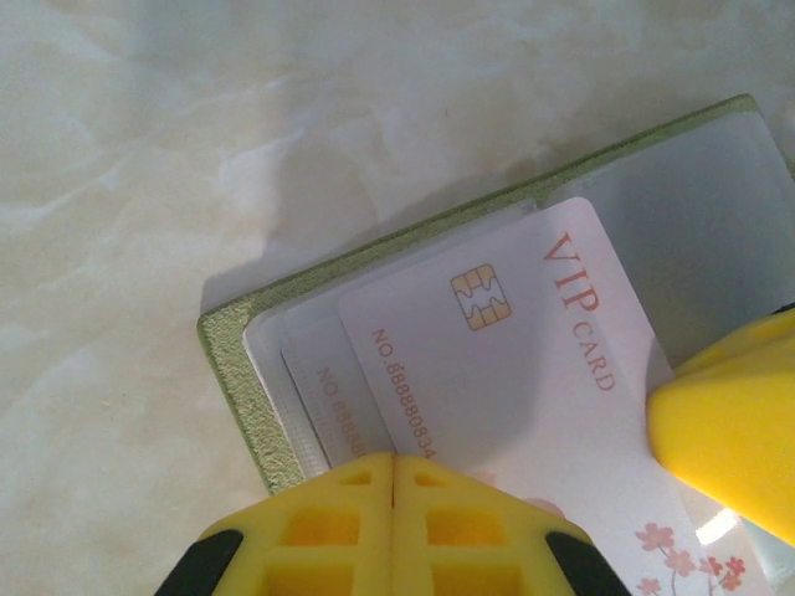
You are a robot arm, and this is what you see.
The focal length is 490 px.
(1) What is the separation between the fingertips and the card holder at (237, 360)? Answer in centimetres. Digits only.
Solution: 3.9
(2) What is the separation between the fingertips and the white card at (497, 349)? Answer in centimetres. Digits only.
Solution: 3.2
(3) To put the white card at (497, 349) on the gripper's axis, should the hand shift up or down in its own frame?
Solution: up
